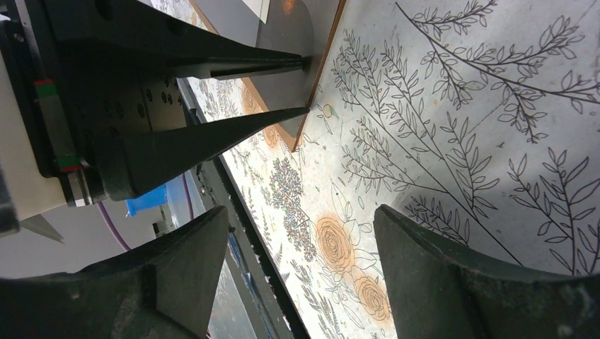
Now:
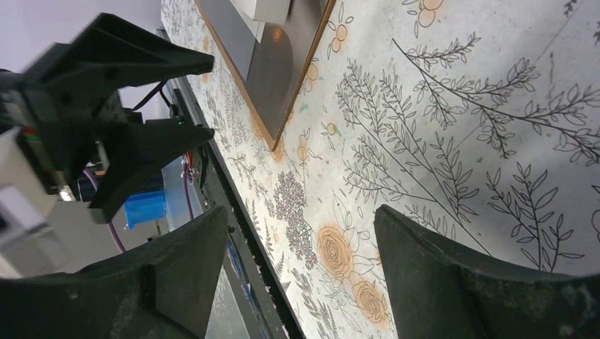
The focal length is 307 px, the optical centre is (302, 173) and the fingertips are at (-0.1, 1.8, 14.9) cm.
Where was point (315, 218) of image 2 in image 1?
[313, 208]
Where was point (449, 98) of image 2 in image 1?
[464, 71]
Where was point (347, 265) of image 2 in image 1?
[348, 258]
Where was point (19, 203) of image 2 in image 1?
out of view
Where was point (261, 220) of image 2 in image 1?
[258, 209]
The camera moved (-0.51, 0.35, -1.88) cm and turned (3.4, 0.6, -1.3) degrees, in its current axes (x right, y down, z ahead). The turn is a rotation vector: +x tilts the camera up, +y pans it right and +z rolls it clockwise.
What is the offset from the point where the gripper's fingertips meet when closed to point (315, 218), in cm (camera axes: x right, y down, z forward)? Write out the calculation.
Same point in image 1: (313, 208)
Lens distortion: small
Corrected for the turn = (313, 208) rotated by (-3.4, -0.6, 1.3) degrees = (309, 227)
Shift in y = 227 - 218 = 9 px, too small to triangulate
Estimated depth ≈ 23.5 cm
Right of the camera = (x - centre x) · depth / focal length = (315 - 302) · 23.5 / 307 = 1.0 cm
Down from the camera = (y - centre y) · depth / focal length = (218 - 173) · 23.5 / 307 = 3.4 cm
Offset = (right, down, depth) - fingertips = (1.0, 3.4, 23.5) - (-0.1, 1.8, 14.9) = (1.1, 1.6, 8.6) cm
Between the fingers? no
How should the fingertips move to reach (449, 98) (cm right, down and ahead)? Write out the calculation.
Same point in image 1: (464, 71)
Lens distortion: small
Corrected for the turn = (464, 71) rotated by (-3.4, -0.6, 1.3) degrees = (459, 95)
Shift in x = 459 - 449 = 10 px
Pixels from centre = 459 - 302 = 157 px
Depth = (focal length · move right - pixels from centre · move ahead) / shift = (307 · (-0.51) - 157 · (-1.88)) / 10 = (-156.57 - (-295.16)) / 10 = 138.59 / 10 = 13.9 cm
Right of the camera = (x - centre x) · depth / focal length = (449 - 302) · 13.9 / 307 = 6.7 cm
Down from the camera = (y - centre y) · depth / focal length = (98 - 173) · 13.9 / 307 = -3.4 cm
Offset = (right, down, depth) - fingertips = (6.7, -3.4, 13.9) - (-0.1, 1.8, 14.9) = (6.8, -5.2, -1.0) cm
Between the fingers? no
